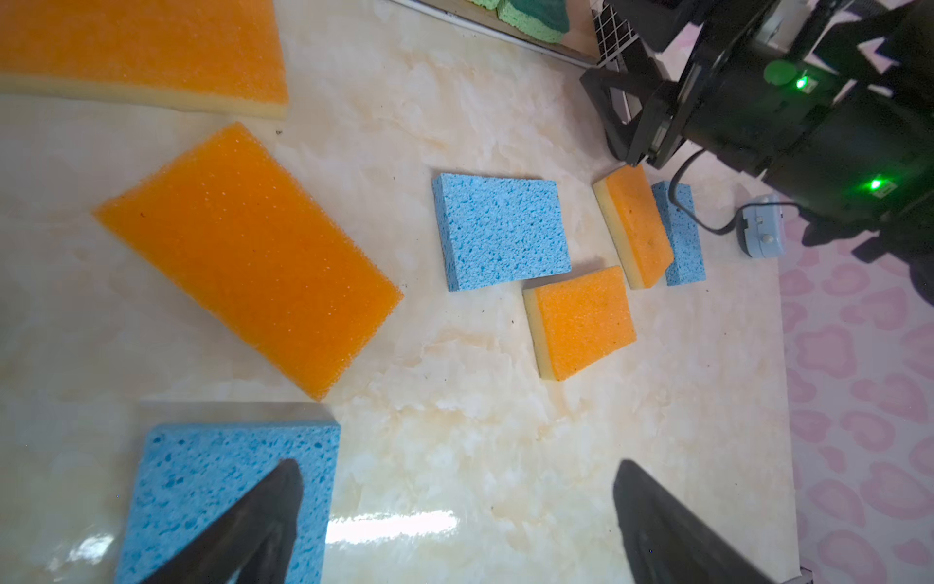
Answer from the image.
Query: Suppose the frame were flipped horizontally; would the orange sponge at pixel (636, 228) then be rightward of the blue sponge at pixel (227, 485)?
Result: No.
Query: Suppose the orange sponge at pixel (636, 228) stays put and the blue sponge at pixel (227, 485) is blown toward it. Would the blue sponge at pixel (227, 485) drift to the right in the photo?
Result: Yes.
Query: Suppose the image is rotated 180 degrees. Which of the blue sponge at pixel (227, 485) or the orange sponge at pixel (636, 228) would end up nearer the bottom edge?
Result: The orange sponge.
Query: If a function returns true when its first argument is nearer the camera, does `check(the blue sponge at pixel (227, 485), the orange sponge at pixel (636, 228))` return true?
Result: Yes.
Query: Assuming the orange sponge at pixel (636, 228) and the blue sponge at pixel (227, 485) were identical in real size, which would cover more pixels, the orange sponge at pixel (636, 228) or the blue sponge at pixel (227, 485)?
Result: The blue sponge.
